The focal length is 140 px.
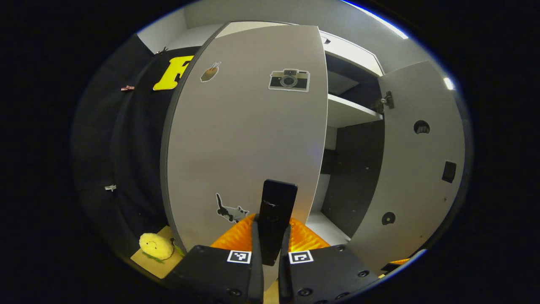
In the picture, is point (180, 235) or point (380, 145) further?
point (380, 145)

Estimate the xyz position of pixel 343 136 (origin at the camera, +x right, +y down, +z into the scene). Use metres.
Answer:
(0.302, -0.081, 0.492)

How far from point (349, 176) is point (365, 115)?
255mm

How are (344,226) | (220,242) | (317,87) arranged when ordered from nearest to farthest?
(220,242)
(317,87)
(344,226)

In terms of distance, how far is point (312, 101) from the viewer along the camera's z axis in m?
0.176

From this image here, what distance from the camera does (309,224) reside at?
451mm

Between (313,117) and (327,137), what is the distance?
0.417 m

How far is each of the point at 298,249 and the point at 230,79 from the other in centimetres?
27.7

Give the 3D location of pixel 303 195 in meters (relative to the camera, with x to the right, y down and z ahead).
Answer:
(0.047, 0.064, 0.172)

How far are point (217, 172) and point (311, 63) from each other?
26.3cm

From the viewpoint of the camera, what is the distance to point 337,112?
0.342 meters

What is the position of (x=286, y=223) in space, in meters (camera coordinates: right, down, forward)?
(0.017, 0.077, 0.115)

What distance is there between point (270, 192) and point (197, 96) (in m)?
0.219

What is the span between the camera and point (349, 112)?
0.311m

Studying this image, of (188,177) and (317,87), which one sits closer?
(317,87)

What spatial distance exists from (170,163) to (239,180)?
14.5 cm

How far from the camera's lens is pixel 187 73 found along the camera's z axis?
0.641 feet

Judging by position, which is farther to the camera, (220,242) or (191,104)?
(191,104)

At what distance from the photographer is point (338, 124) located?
1.565ft

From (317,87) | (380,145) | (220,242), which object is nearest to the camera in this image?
(220,242)

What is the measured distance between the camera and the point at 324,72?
0.174m

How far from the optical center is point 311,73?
17.8 cm

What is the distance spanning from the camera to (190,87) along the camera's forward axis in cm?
19.7
